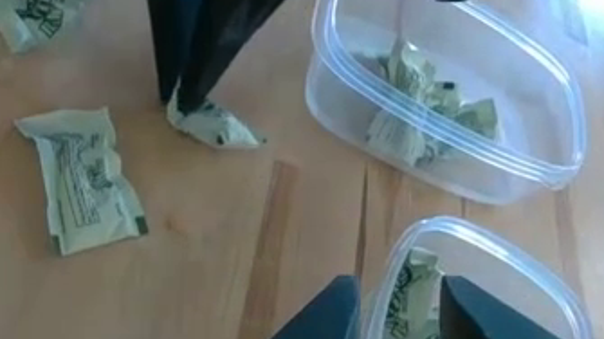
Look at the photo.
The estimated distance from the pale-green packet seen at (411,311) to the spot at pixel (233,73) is 5.6in.
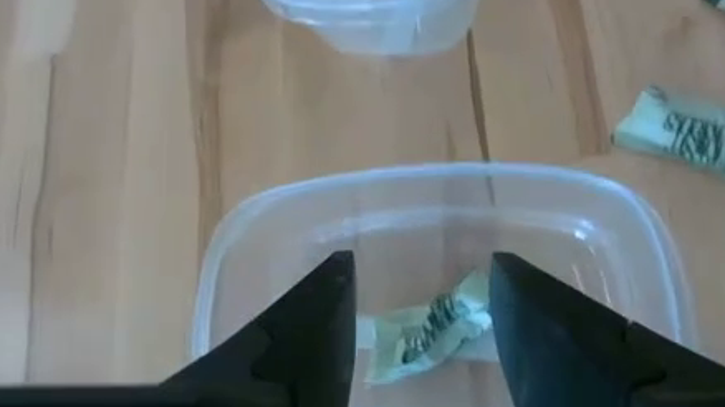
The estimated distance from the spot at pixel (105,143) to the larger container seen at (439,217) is 7.0in.
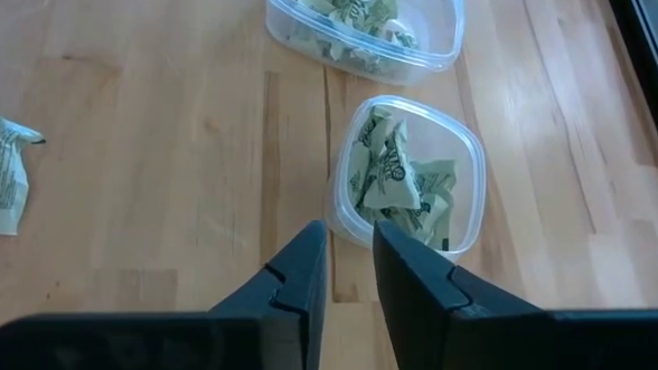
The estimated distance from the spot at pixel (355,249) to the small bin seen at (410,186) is 2.4in.
